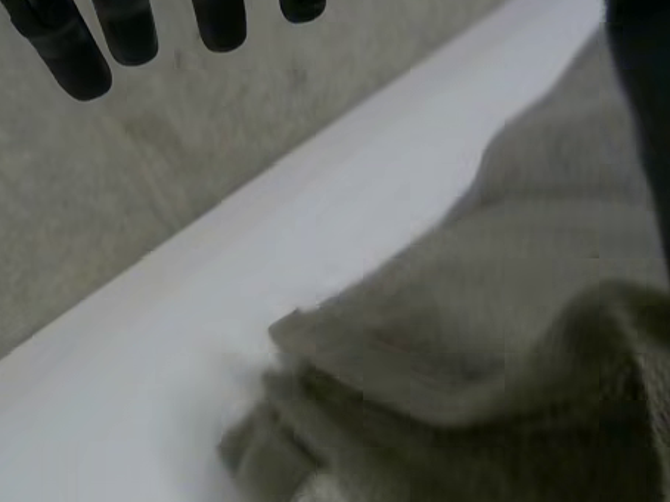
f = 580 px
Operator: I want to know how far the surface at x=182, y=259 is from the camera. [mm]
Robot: 509 mm.
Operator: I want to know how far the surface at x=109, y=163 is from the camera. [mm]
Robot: 570 mm.
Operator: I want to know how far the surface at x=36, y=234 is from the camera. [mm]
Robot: 541 mm.
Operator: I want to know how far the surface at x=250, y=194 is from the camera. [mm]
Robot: 590 mm.
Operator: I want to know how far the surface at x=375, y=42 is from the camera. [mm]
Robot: 716 mm.
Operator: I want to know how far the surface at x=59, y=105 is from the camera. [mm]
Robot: 542 mm.
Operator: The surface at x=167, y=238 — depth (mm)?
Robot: 604 mm.
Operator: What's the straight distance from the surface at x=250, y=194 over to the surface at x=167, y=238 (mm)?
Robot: 101 mm.
